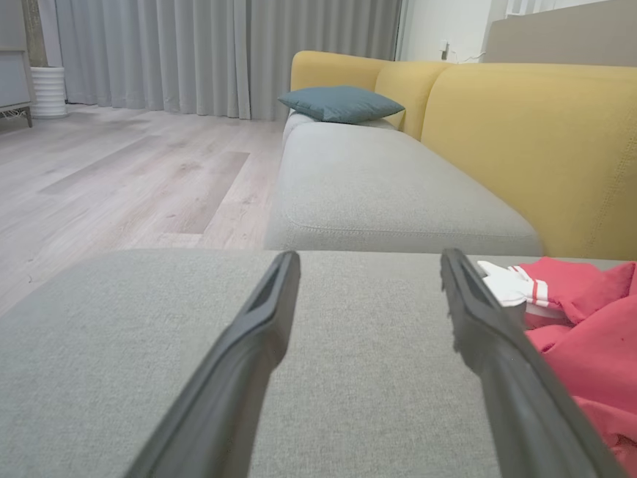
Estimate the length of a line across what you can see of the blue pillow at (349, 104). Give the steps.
Real size: about 58.6 cm
Endpoints: (284, 104), (399, 104)
Size in the image = 399 - 284 = 115 px
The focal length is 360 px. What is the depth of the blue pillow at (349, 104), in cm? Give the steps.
Depth = focal length * real size / size in the image = 360 * 58.6 / 115 = 183.4 cm
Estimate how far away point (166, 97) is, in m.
3.36
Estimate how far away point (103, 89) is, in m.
3.26
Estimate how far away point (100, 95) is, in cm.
327.9
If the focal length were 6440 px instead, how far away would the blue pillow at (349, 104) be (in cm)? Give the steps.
Depth = focal length * real size / size in the image = 6440 * 58.6 / 115 = 3281.6 cm
